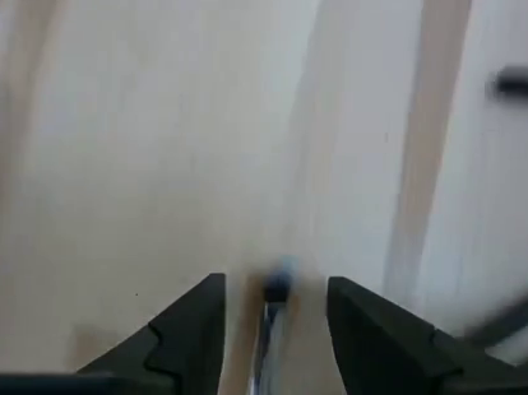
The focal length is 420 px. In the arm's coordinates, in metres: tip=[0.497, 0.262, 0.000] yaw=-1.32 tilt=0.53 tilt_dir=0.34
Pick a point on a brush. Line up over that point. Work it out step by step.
Brush: pixel (264, 365)
Spot straight below the gripper: (278, 291)
Gap right in the image ≈ -0.004 m
Gap up in the image ≈ -0.019 m
Image right, in the arm's axes = (cos(yaw), sin(yaw)) = (cos(-1.32), sin(-1.32)) = (0.248, -0.969)
Image up, in the arm's axes = (-sin(yaw), cos(yaw)) = (0.969, 0.248)
Move = gap right × image right + gap up × image up = -0.004 × (0.248, -0.969) + (-0.019) × (0.969, 0.248) = (-0.019, -0.001) m
New position = tip + move = (0.497, 0.262) + (-0.019, -0.001) = (0.478, 0.261) m
Length of the move = √((-0.019)² + (-0.001)²) = 0.019 m
Lined up before the move (within 0.02 m)? 0.019 < 0.02, so yes
